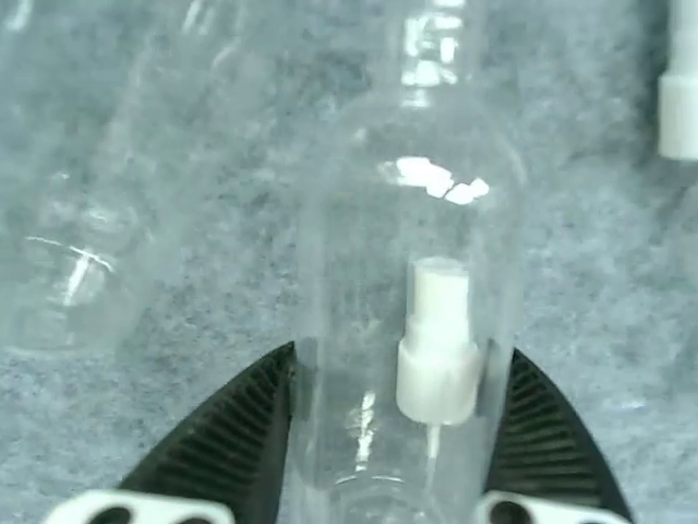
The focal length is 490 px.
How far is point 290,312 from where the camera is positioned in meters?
0.14

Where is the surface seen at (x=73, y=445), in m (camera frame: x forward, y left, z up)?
(0.155, 0.091, -0.058)

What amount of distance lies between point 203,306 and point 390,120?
71 mm

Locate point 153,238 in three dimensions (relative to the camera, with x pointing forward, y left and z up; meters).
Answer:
(0.127, 0.054, 0.006)

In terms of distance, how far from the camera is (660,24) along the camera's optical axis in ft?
0.35

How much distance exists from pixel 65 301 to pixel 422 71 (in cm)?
11.1

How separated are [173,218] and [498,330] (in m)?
0.09

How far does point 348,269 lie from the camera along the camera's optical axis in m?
0.12

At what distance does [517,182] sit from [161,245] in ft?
0.30

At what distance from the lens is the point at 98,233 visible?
0.417 feet

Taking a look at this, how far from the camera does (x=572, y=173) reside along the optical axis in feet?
0.39

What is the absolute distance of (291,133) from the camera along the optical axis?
116 millimetres

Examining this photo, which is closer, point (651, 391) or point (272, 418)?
point (272, 418)

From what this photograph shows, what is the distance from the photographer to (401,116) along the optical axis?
11.2cm

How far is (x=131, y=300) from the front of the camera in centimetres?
13.5

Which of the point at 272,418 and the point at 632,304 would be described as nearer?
the point at 272,418

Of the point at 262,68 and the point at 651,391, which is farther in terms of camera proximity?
the point at 651,391
